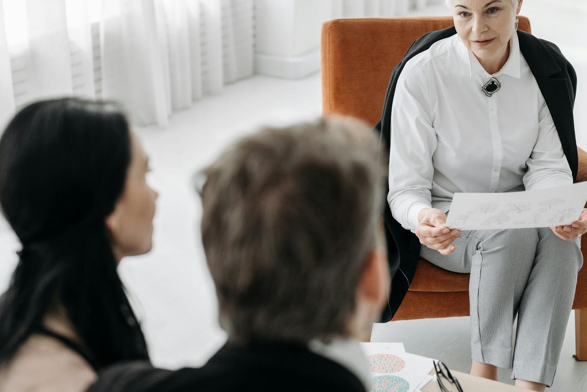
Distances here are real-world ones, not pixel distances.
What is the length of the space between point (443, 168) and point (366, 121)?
1.25 feet

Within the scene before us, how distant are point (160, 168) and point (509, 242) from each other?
2031 millimetres

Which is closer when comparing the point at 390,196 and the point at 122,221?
the point at 122,221

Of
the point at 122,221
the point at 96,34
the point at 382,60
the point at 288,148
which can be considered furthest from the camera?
the point at 96,34

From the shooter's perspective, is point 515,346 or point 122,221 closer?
point 122,221

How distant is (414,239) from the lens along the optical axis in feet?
6.44

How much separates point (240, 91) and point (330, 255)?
402cm

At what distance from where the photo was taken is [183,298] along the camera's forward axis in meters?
2.56

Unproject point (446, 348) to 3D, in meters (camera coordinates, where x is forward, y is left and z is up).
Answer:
(2.27, -0.44, -0.44)

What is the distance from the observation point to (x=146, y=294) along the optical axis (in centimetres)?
259

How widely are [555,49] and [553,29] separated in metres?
3.75

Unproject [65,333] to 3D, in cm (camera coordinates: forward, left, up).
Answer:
(100, 29, -17)

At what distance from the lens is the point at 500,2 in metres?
1.86

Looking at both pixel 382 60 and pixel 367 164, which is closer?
pixel 367 164

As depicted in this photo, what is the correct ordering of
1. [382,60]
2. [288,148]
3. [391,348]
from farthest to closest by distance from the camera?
[382,60]
[391,348]
[288,148]

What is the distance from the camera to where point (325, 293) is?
0.73 metres

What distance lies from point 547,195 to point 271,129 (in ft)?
3.55

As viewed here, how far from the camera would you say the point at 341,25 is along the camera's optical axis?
2267 millimetres

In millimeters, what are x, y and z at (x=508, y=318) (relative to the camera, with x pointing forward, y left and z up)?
(1870, -509, -289)

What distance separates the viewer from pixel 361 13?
5559mm

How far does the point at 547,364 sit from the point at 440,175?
522 millimetres

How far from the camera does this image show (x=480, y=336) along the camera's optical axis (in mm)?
1883

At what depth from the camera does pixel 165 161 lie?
142 inches
